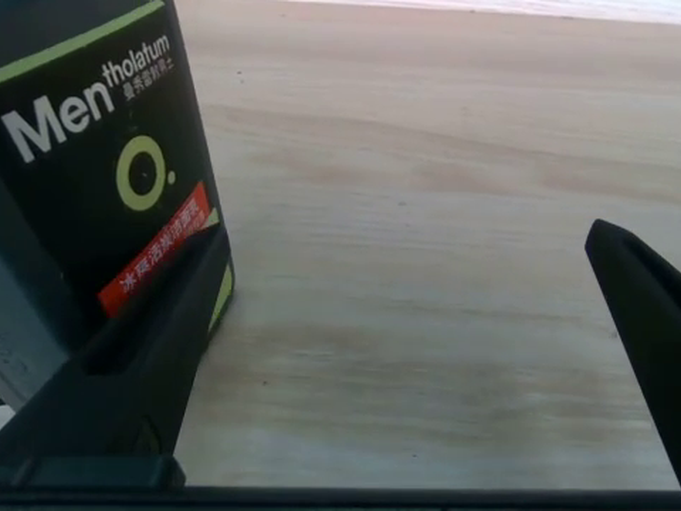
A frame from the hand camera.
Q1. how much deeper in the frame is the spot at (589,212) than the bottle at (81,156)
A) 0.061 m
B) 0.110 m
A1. B

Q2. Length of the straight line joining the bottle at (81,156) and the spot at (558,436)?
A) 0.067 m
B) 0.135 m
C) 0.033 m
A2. B

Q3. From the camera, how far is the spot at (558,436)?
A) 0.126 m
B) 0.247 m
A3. A

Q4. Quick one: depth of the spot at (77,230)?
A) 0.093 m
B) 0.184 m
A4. A

